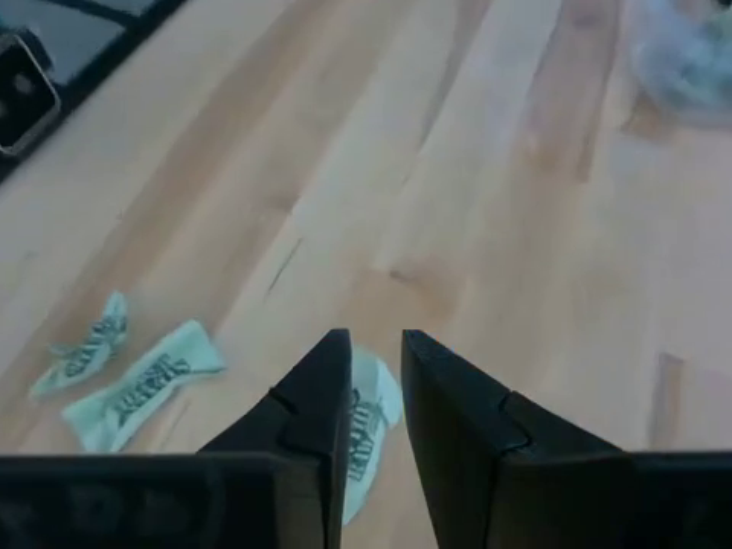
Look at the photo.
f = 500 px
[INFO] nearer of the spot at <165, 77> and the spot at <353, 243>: the spot at <353, 243>
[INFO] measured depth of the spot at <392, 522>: 178 millimeters
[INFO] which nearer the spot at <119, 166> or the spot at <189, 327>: the spot at <189, 327>
